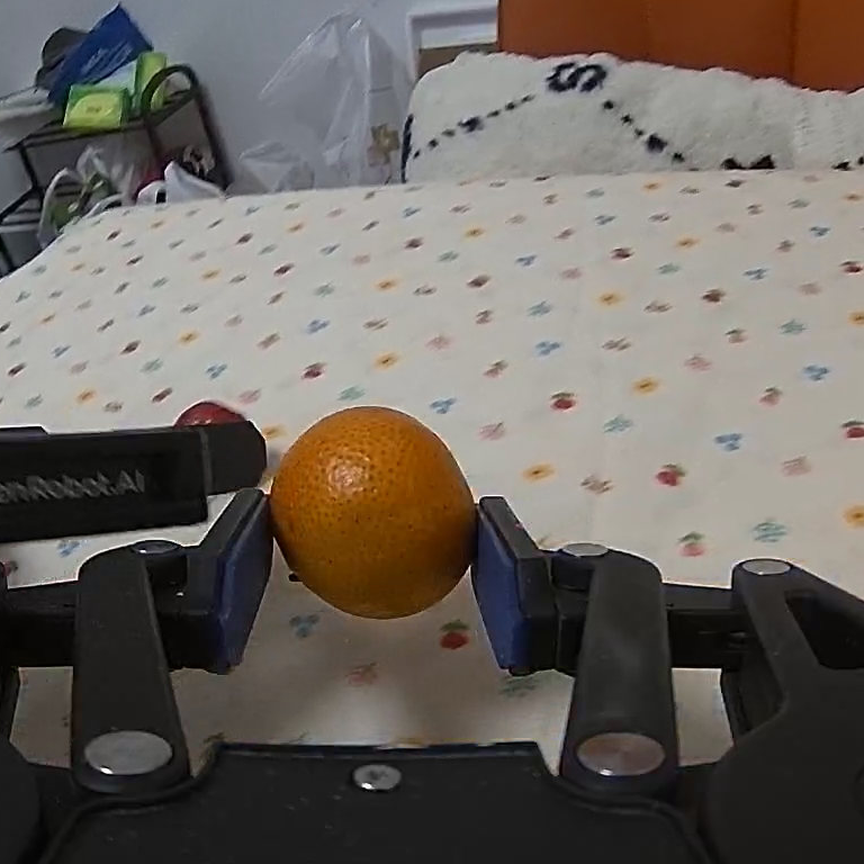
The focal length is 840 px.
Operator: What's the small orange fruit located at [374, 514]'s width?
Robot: 3 cm
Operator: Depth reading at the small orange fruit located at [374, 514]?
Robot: The depth is 12 cm.
